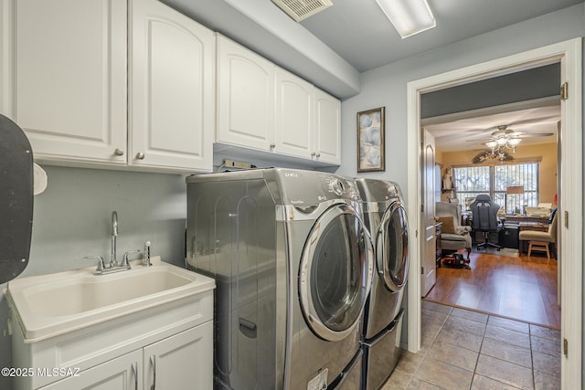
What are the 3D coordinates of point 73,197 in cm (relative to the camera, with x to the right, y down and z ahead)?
(-110, 1, 137)

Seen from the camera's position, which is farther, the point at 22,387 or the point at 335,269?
the point at 335,269

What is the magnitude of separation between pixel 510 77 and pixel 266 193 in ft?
9.58

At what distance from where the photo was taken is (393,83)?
2.39 m

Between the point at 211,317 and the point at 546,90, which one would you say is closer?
the point at 211,317

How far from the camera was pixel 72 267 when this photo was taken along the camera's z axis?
1.37m

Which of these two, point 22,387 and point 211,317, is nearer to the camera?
point 22,387

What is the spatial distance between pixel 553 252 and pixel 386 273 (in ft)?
19.3

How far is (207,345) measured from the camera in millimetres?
1300

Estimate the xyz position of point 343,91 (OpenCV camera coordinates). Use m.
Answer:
(0.47, -0.96, 2.53)

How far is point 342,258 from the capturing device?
1440 mm

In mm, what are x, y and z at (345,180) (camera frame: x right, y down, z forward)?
(291, -80, 1482)

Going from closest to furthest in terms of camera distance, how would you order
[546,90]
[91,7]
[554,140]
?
[91,7], [546,90], [554,140]

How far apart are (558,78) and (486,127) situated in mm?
2735

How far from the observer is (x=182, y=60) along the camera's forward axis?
1415 mm

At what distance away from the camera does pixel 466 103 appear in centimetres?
291

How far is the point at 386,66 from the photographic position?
2422 mm

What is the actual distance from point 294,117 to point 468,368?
229 cm

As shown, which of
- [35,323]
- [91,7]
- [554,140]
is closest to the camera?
[35,323]

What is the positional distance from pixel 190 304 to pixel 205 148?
814 millimetres

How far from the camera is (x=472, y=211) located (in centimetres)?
619

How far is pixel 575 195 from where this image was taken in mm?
1641

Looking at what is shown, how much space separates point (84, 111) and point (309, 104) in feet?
5.10
